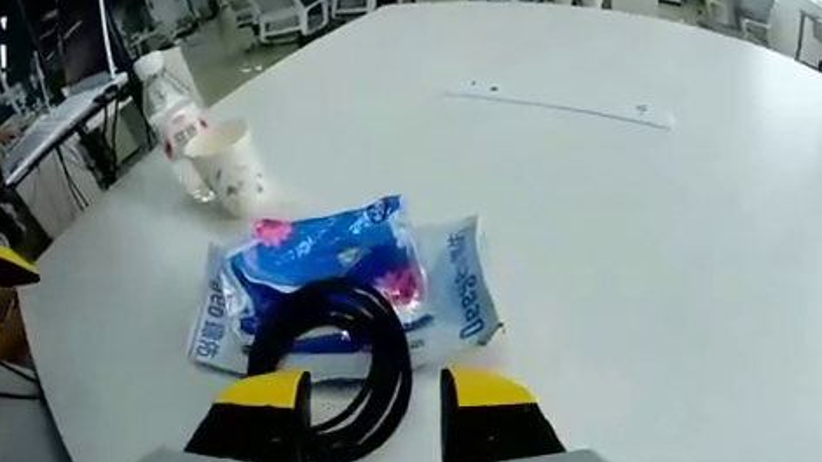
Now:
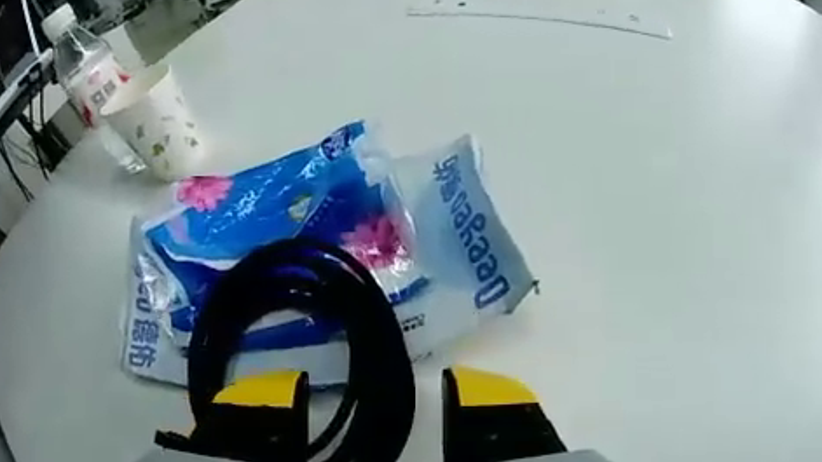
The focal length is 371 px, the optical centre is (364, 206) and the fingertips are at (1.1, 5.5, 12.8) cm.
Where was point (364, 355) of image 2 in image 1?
[380, 362]
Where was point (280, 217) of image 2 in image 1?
[331, 260]
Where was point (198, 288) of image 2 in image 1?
[262, 303]
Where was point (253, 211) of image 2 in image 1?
[310, 253]
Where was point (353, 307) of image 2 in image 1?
[377, 329]
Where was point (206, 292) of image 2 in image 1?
[269, 307]
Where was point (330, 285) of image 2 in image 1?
[363, 312]
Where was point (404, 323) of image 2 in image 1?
[411, 343]
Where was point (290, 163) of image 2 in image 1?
[341, 219]
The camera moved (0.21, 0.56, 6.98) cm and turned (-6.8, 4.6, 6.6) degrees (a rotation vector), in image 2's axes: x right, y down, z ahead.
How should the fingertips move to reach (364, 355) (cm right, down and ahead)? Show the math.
Same point in image 1: (380, 362)
Lens distortion: too large to triangulate
Depth ~ 12.4 cm
Right of the camera ~ 0.0 cm
Down from the camera ~ 5.3 cm
Offset = (right, down, depth) - fingertips = (0.0, 5.3, 12.4) - (1.1, 5.5, 12.8) = (-1.1, -0.2, -0.4) cm
Between the fingers? yes
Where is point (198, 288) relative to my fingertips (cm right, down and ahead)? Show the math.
Same point in image 1: (262, 303)
Lens distortion: too large to triangulate
Depth ~ 16.2 cm
Right of the camera ~ -8.0 cm
Down from the camera ~ 3.9 cm
Offset = (right, down, depth) - fingertips = (-8.0, 3.9, 16.2) - (1.1, 5.5, 12.8) = (-9.1, -1.6, 3.4) cm
Between the fingers? no
